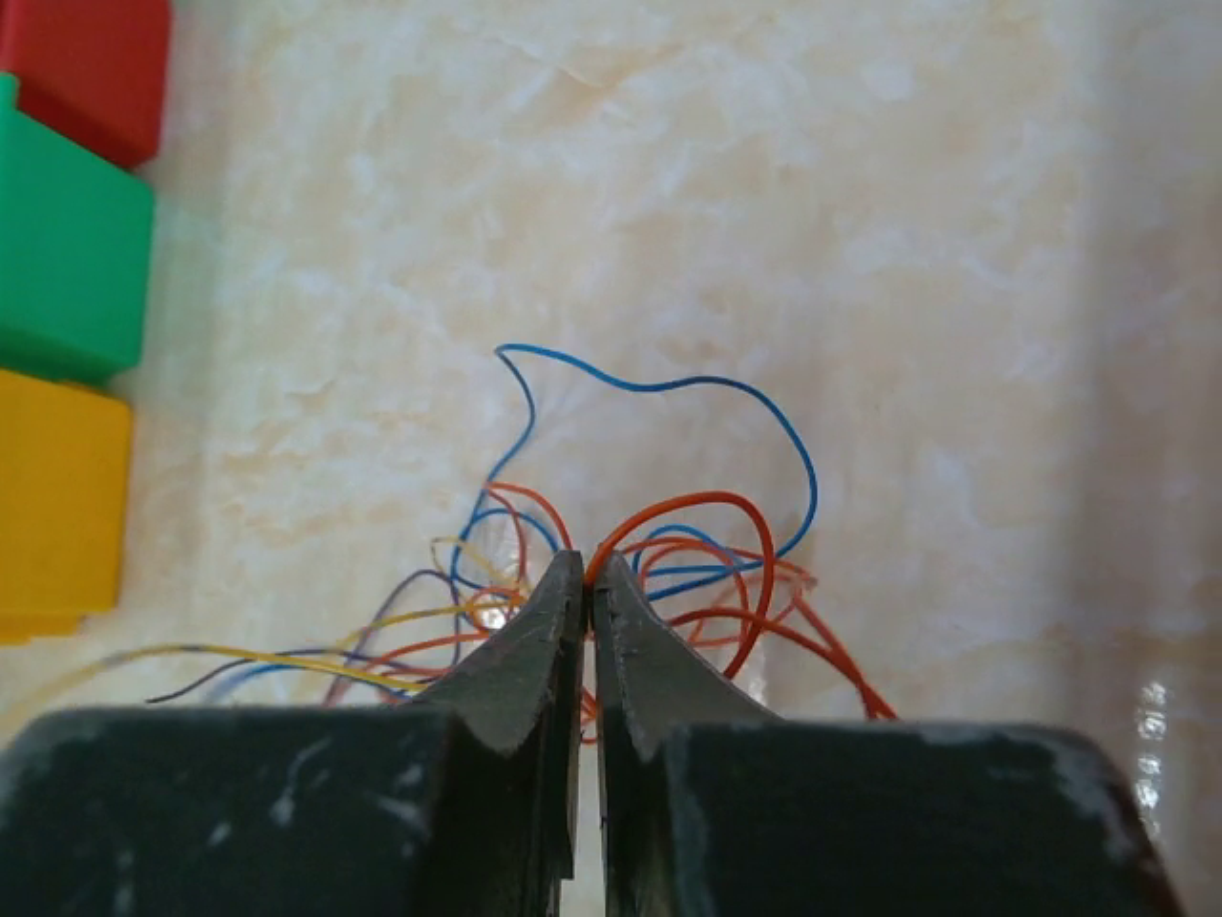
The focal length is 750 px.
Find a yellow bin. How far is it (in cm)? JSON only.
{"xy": [65, 434], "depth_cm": 33.1}
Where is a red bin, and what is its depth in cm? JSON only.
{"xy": [86, 58], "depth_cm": 36.5}
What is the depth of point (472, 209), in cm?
31.7
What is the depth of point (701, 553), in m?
0.25
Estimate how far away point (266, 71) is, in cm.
38.3
